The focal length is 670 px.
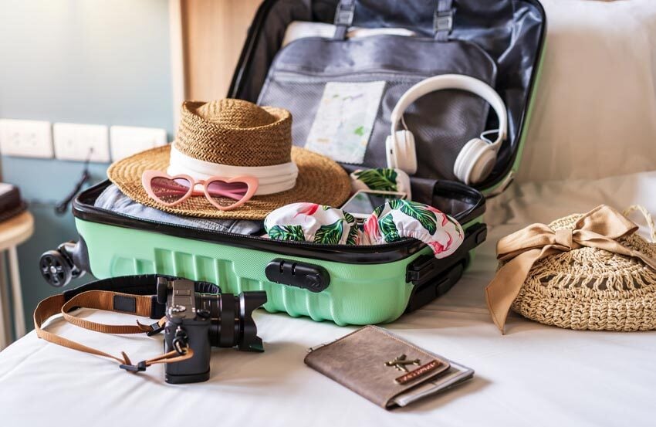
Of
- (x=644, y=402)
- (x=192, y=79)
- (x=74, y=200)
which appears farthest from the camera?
(x=192, y=79)

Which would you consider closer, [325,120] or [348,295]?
[348,295]

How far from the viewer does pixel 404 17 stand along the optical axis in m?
1.30

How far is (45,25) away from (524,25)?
43.4 inches

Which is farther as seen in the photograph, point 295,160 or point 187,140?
point 295,160

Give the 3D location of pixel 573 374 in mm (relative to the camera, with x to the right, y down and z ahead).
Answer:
(261, 171, 713)

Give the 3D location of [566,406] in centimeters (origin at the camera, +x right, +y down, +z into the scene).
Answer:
(23, 19, 65)

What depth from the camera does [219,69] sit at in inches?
61.4

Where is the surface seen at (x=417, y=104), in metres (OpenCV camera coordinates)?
(0.16, -0.19, 1.17)

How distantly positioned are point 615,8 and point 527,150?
295 mm

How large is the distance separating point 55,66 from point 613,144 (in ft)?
4.12

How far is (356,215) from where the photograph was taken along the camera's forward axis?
3.11 ft

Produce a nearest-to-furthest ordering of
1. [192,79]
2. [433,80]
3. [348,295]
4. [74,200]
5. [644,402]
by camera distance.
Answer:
[644,402] → [348,295] → [74,200] → [433,80] → [192,79]

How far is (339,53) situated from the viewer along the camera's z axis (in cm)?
128

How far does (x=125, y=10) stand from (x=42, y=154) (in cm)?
42

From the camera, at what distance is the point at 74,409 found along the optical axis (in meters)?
0.63

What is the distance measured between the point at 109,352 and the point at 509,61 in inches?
32.5

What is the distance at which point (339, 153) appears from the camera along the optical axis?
3.86ft

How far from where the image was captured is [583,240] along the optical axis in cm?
84

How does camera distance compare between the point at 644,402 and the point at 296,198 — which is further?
the point at 296,198

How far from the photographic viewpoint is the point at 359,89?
122 centimetres

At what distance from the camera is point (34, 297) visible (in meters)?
1.72

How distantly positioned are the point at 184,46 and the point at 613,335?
1134 millimetres
